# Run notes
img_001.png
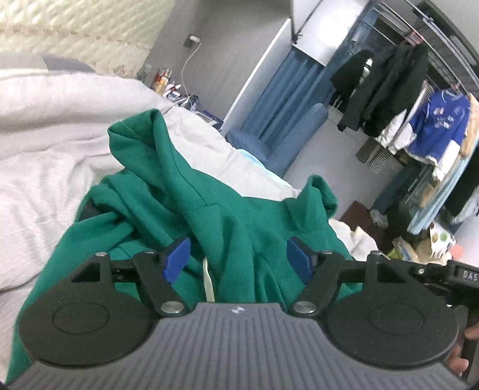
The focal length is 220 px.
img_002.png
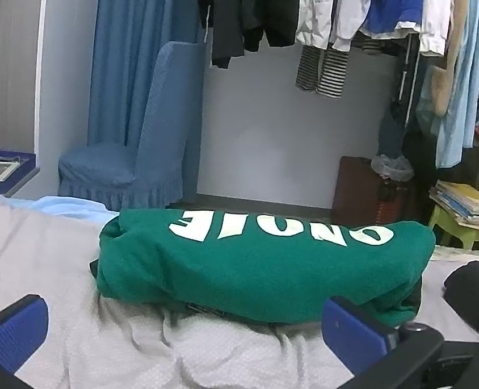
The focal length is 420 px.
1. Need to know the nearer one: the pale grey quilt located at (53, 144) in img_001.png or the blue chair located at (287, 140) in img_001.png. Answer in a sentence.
I'd say the pale grey quilt.
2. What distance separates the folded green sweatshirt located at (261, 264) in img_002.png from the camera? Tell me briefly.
Depth: 0.53m.
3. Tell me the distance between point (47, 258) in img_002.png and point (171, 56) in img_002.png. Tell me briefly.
approx 0.93m
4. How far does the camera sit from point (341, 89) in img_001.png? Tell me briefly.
About 1.44m.
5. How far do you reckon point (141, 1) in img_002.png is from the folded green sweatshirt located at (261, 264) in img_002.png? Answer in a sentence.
That's roughly 1.76m.
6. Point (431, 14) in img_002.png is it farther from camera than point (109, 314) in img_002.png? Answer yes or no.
Yes
